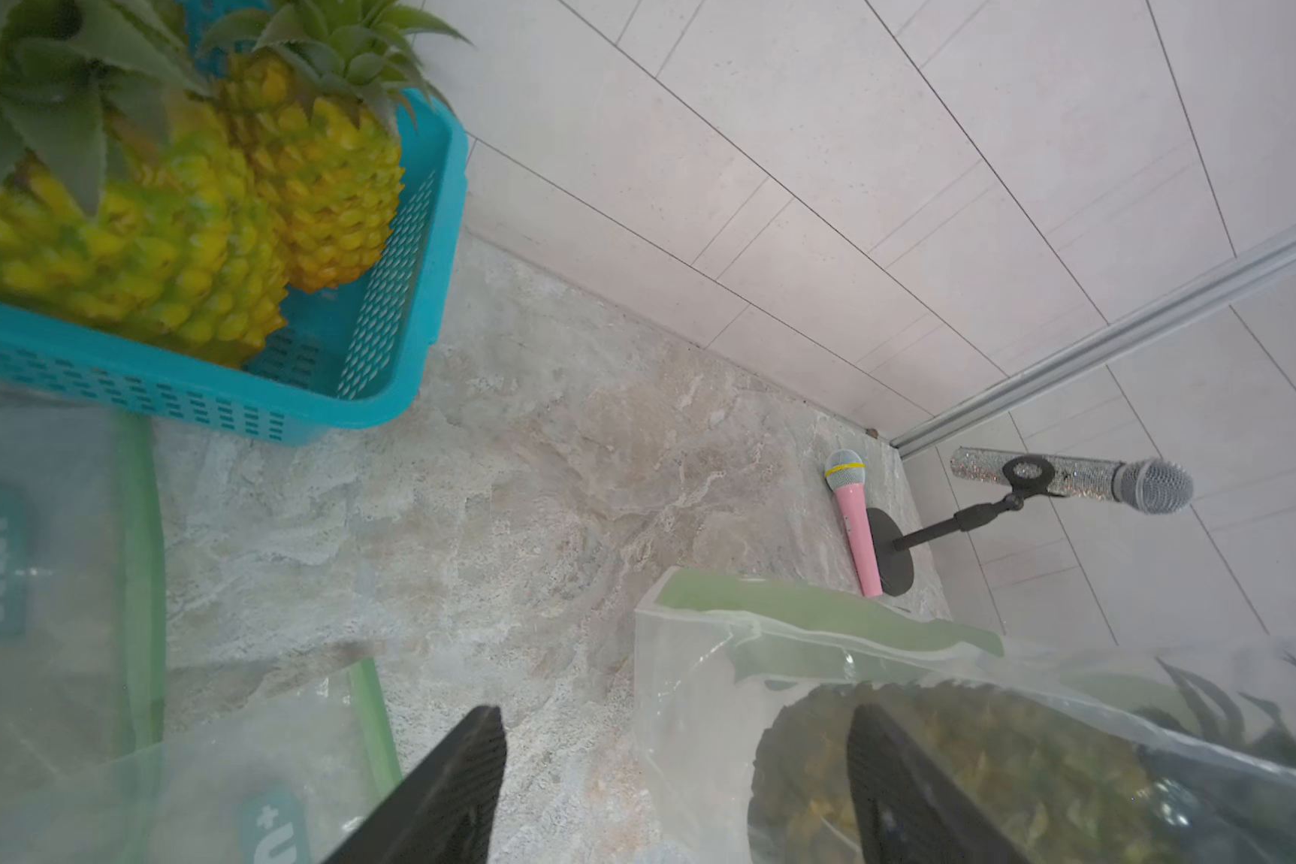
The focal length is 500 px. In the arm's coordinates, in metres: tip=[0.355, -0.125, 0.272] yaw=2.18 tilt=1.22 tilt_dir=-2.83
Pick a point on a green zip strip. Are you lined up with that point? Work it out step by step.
Green zip strip: at (366, 690)
Spot straight below the gripper: (370, 796)
Gap right in the picture ~ -0.020 m
Gap up in the picture ~ 0.042 m
Picture right, in the arm's axes = (cos(yaw), sin(yaw)) = (cos(2.18), sin(2.18)) = (-0.572, 0.820)
Picture up, in the arm's axes = (-sin(yaw), cos(yaw)) = (-0.820, -0.572)
Move = gap right * picture right + gap up * picture up = -0.020 * (-0.572, 0.820) + 0.042 * (-0.820, -0.572) = (-0.023, -0.040) m
Goal = tip + move = (0.355, -0.125) + (-0.023, -0.040) = (0.332, -0.165) m
Distance to move = sqrt((-0.023)**2 + (-0.040)**2) = 0.046 m
Lined up (within 0.02 m)? 0.046 >= 0.02, so no
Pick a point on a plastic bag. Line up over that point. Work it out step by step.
Plastic bag: at (261, 786)
Spot straight below the gripper: (370, 796)
Gap right in the picture ~ -0.048 m
Gap up in the picture ~ 0.001 m
Picture right, in the arm's axes = (cos(yaw), sin(yaw)) = (cos(2.18), sin(2.18)) = (-0.572, 0.820)
Picture up, in the arm's axes = (-sin(yaw), cos(yaw)) = (-0.820, -0.572)
Move = gap right * picture right + gap up * picture up = -0.048 * (-0.572, 0.820) + 0.001 * (-0.820, -0.572) = (0.027, -0.040) m
Goal = tip + move = (0.355, -0.125) + (0.027, -0.040) = (0.382, -0.165) m
Distance to move = sqrt(0.027**2 + (-0.040)**2) = 0.048 m
Lined up before the move (within 0.02 m)? 0.048 >= 0.02, so no
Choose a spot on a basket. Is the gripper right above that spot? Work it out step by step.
Basket: at (336, 370)
Spot straight below the gripper: (370, 796)
Gap right in the picture ~ -0.095 m
Gap up in the picture ~ 0.212 m
Picture right, in the arm's axes = (cos(yaw), sin(yaw)) = (cos(2.18), sin(2.18)) = (-0.572, 0.820)
Picture up, in the arm's axes = (-sin(yaw), cos(yaw)) = (-0.820, -0.572)
Move = gap right * picture right + gap up * picture up = -0.095 * (-0.572, 0.820) + 0.212 * (-0.820, -0.572) = (-0.119, -0.199) m
Goal = tip + move = (0.355, -0.125) + (-0.119, -0.199) = (0.236, -0.324) m
Distance to move = sqrt((-0.119)**2 + (-0.199)**2) = 0.232 m
Lined up (within 0.02 m)? 0.232 >= 0.02, so no
